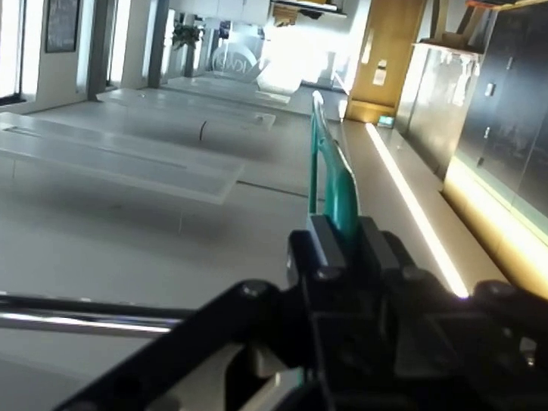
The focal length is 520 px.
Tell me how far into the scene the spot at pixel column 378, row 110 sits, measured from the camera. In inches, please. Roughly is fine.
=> 324 in.
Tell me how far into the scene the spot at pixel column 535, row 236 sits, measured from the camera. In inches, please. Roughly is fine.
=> 146 in.
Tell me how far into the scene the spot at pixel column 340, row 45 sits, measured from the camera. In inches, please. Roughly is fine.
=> 312 in.
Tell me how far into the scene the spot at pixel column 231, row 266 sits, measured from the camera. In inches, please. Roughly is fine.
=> 137 in.
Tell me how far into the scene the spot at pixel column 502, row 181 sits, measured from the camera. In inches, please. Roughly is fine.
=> 176 in.
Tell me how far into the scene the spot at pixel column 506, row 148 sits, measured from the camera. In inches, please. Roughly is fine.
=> 180 in.
